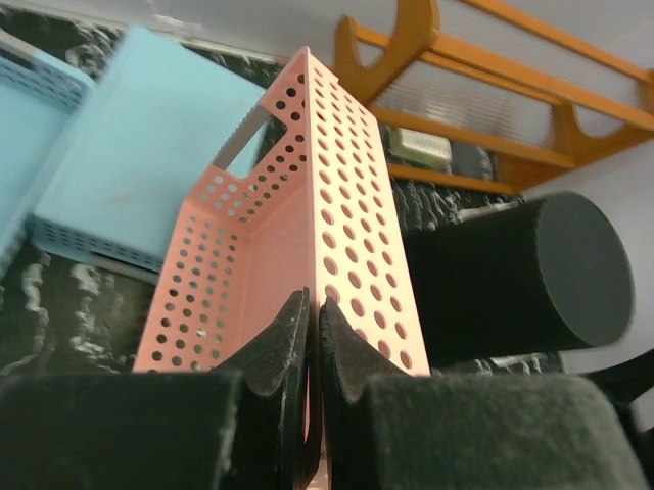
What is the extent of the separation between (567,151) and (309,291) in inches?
30.49

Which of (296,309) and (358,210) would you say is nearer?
(296,309)

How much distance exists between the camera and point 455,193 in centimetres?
78.7

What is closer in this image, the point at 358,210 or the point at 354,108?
the point at 358,210

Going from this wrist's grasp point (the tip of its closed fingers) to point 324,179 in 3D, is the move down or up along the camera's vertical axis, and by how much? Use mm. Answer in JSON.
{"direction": "up", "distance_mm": 51}

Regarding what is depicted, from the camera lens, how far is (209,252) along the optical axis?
0.33m

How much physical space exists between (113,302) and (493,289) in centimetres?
44.7

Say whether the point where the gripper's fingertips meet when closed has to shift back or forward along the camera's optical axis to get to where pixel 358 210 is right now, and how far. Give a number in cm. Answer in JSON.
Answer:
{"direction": "forward", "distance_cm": 3.8}

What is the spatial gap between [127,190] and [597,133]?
0.77 metres

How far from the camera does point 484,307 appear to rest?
481 mm

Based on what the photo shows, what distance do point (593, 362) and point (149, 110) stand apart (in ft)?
3.00

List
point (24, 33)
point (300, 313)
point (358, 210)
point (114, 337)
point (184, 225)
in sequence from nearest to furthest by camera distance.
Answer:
point (300, 313) → point (358, 210) → point (184, 225) → point (114, 337) → point (24, 33)

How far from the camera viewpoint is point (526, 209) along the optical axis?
45.9 centimetres

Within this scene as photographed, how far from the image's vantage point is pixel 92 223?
0.40 meters

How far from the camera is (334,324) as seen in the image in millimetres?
104

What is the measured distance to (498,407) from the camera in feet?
0.10

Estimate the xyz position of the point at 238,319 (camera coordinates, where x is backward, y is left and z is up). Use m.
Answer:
(-0.309, 0.063, -0.055)

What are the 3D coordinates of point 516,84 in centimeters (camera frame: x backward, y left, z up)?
(-50.5, -25.0, 20.8)

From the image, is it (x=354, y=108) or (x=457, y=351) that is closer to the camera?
(x=354, y=108)

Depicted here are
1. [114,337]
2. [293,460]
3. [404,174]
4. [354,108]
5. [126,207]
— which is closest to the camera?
[293,460]

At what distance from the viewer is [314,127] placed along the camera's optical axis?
0.20m

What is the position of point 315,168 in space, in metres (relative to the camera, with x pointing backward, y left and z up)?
(-0.183, 0.002, 0.036)

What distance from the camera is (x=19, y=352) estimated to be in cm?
41.8

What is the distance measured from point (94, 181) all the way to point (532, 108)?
72.6cm

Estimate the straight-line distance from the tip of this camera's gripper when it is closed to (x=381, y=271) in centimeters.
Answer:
4.0

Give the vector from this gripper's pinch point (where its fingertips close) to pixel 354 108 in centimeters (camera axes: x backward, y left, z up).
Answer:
(-10.1, -2.3, 10.6)

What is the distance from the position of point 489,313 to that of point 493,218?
117mm
